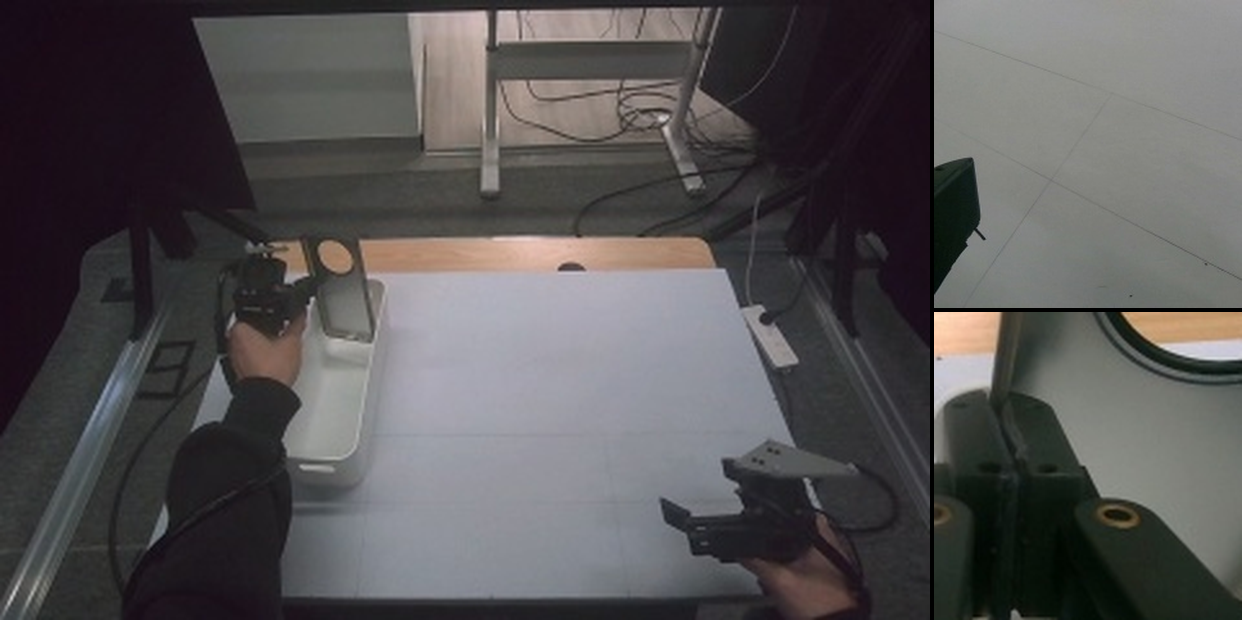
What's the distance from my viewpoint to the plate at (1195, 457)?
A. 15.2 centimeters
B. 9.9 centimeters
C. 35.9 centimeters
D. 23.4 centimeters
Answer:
A.
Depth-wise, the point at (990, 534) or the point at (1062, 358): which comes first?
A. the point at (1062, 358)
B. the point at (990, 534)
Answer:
B.
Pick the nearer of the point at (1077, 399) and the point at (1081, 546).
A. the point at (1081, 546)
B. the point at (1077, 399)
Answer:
A.
